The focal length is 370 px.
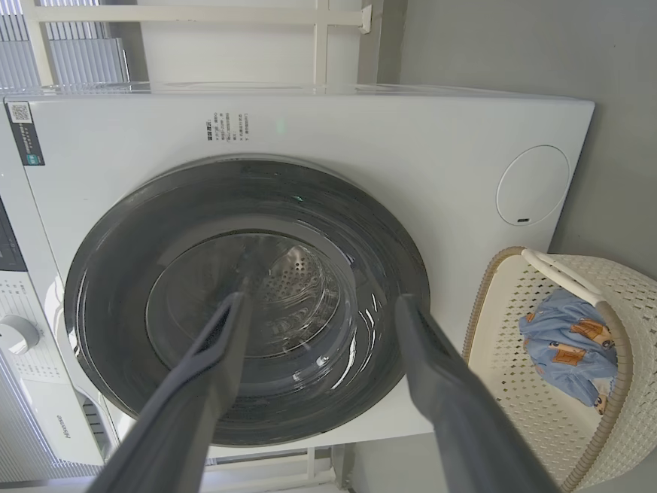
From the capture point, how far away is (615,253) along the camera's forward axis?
46.6 centimetres

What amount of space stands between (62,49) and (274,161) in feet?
3.295

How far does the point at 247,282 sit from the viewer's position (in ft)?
1.763

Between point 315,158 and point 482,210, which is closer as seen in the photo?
point 315,158

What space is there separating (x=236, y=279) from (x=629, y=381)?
17.63 inches

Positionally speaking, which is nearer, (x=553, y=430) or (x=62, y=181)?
(x=62, y=181)

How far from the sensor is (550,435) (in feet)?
1.695

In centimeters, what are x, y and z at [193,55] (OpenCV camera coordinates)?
(-39.7, -56.6, 107.5)

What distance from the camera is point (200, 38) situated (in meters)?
1.056

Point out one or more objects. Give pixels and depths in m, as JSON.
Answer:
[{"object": "door", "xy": [131, 236], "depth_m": 0.394}, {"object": "control knob", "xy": [16, 334], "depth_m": 0.454}]

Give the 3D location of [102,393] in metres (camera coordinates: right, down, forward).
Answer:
(-0.305, 0.199, 0.492)

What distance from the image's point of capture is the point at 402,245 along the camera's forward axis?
448mm

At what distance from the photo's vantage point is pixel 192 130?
38.9 cm

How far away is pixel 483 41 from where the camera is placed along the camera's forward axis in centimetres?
70.9

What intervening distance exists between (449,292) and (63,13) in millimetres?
1096

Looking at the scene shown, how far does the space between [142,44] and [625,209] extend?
1.193 meters

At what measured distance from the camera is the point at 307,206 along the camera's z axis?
1.352 ft
